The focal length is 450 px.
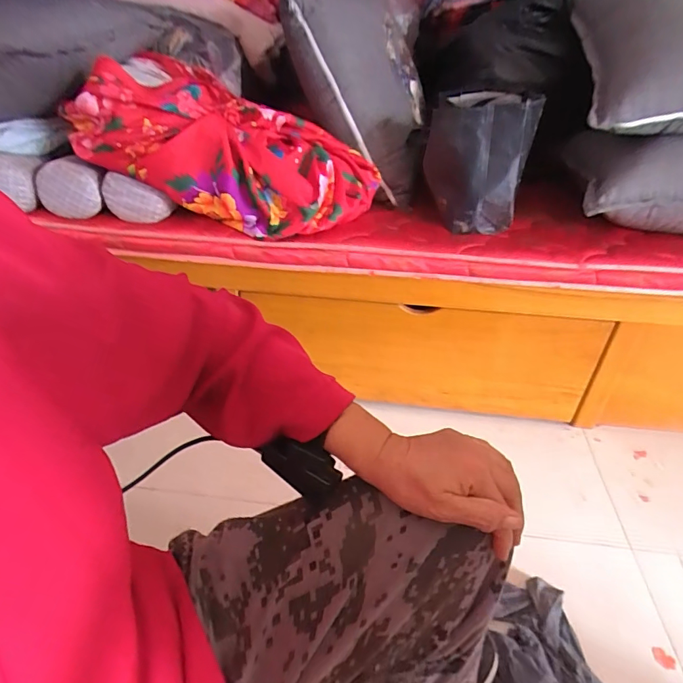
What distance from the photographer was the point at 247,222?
96.8 cm

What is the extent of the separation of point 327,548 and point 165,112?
84.6cm

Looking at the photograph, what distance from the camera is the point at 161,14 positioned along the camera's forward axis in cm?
108.8

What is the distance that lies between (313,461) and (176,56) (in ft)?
3.819

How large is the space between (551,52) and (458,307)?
0.744 m

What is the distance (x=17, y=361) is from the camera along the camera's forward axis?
0.750 ft

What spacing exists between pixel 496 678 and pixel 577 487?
0.494 meters

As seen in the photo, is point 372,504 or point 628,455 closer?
point 372,504

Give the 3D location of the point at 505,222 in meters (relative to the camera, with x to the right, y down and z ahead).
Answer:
(0.375, -0.273, 1.023)

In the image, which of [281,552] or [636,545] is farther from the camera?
[636,545]

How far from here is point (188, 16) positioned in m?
1.149

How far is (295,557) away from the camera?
0.386 m

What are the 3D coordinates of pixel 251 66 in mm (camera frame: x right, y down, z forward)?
(-254, -778, 1265)

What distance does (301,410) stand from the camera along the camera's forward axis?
0.363m

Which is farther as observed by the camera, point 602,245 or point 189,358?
point 602,245

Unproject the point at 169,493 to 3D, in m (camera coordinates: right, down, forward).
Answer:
(-0.387, 0.343, 1.007)

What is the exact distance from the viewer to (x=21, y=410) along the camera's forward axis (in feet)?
0.768

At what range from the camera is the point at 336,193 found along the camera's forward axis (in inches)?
40.27

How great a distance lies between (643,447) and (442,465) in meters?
1.063

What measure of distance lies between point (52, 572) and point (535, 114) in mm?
1086

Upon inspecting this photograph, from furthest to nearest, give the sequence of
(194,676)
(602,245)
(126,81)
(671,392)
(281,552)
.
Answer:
(671,392), (602,245), (126,81), (281,552), (194,676)

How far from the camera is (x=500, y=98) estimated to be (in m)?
1.115

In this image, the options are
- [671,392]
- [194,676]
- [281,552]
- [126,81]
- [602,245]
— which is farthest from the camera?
[671,392]
